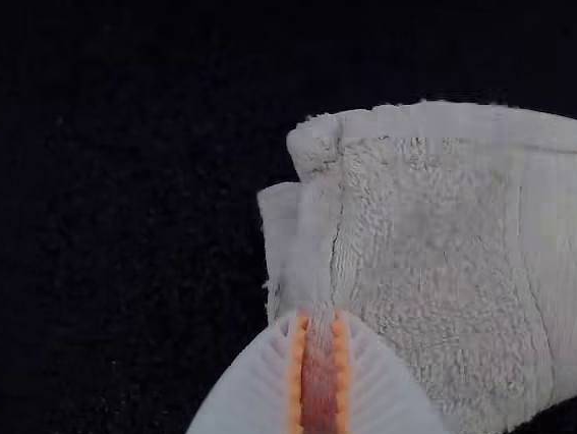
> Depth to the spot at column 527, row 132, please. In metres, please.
0.164 m
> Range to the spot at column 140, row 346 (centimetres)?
17.4 cm
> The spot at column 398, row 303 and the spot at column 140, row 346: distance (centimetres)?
8.5 cm
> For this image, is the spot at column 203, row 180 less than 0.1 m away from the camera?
No
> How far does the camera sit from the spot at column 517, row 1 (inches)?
8.9 in
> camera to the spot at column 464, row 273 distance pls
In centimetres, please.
14.9 cm
